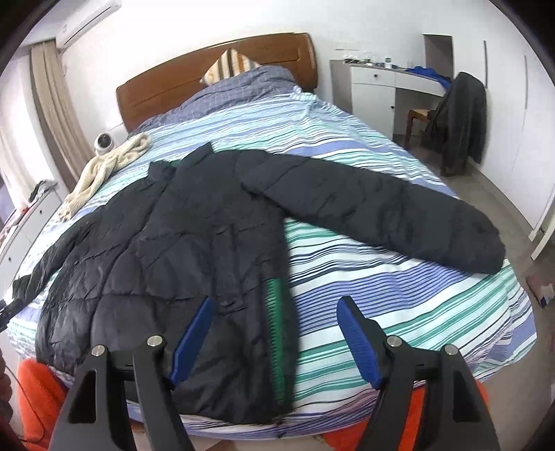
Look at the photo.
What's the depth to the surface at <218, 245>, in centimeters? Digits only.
26.6

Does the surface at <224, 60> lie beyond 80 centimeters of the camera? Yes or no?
yes

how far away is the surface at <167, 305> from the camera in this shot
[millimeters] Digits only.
205

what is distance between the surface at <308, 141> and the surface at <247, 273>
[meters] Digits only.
0.453

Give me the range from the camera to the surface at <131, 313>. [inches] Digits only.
7.6

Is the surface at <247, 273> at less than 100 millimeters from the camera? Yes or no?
no

